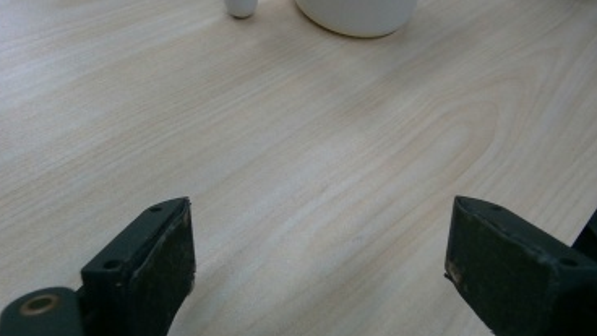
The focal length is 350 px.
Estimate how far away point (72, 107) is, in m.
0.145
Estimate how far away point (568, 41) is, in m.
0.217
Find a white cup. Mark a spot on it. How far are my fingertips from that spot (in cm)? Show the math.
Where the fingertips would meet: at (323, 215), depth ~ 11.4 cm
White cup: at (357, 17), depth ~ 17.7 cm
Ahead = object depth - fingertip depth = 17.7 - 11.4 = 6.3 cm
Right of the fingertips ~ 2.3 cm
Down from the fingertips ~ -9.5 cm
Distance = sqrt(ahead**2 + right**2 + down**2) = sqrt(6.3**2 + 2.3**2 + (-9.5)**2) = 11.6 cm
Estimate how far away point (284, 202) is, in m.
0.135
